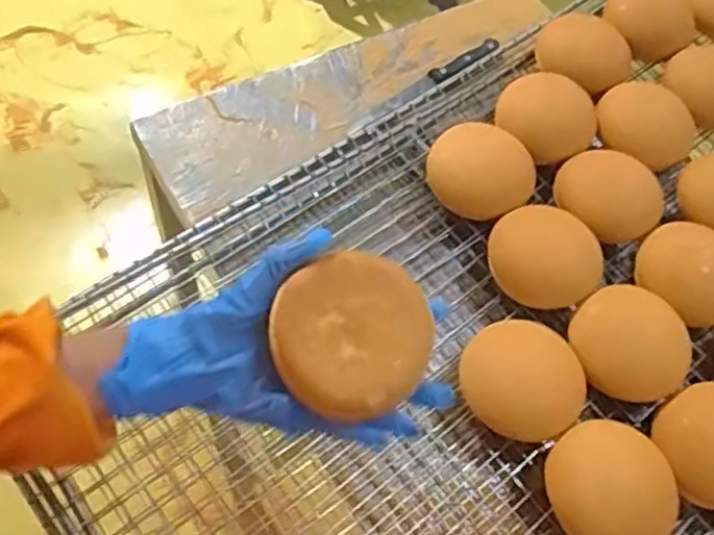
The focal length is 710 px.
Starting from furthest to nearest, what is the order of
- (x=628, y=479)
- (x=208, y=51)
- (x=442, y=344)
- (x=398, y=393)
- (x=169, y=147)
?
(x=208, y=51), (x=169, y=147), (x=442, y=344), (x=628, y=479), (x=398, y=393)

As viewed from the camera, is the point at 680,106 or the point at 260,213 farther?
the point at 680,106

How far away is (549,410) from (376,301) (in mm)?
215

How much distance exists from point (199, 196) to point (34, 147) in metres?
1.20

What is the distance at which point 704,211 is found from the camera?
0.69 metres

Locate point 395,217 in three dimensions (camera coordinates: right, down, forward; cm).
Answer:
(3.6, -4.8, 67.4)

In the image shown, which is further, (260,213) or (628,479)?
(260,213)

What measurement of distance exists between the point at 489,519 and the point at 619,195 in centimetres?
31.4

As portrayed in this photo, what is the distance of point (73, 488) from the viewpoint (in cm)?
52.7

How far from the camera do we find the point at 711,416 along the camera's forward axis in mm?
557

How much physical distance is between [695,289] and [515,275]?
0.16 meters

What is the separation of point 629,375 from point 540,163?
0.734 ft

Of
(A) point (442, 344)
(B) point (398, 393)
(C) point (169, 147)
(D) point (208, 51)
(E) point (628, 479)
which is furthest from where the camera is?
(D) point (208, 51)

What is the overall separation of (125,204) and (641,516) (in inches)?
55.32

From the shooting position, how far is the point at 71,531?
20.14 inches

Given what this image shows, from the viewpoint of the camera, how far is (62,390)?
1.309ft

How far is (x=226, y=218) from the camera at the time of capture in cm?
64.8

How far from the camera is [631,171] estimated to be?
659mm

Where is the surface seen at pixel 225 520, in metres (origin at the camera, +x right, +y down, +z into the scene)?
(-0.098, 0.190, 0.534)

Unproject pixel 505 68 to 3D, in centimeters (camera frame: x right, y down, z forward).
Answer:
(16.0, -21.5, 77.1)

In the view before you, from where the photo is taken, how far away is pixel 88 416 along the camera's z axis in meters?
0.42

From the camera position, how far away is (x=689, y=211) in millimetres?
692

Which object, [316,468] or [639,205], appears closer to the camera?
[316,468]
